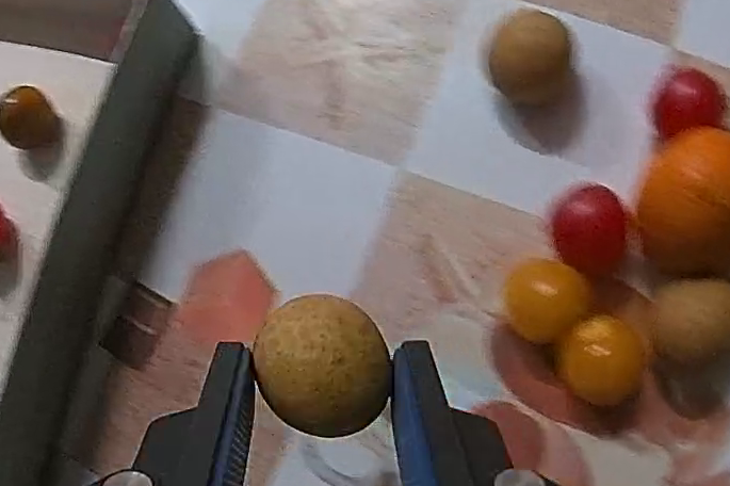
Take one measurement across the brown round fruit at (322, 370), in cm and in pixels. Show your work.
Real size ≈ 2.6 cm
Endpoints: (310, 296), (334, 436)
Size in the image = √((334 − 310)² + (436 − 296)²) = 142 px
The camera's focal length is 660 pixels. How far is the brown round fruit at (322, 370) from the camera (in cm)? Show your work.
Distance = focal length × real size / size in the image = 660 × 2.6 / 142 = 12.1 cm
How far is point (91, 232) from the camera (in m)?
0.193
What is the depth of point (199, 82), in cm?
21.7
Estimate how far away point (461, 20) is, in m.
0.195
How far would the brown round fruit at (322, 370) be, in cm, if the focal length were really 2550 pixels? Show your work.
Distance = focal length × real size / size in the image = 2550 × 2.6 / 142 = 46.7 cm
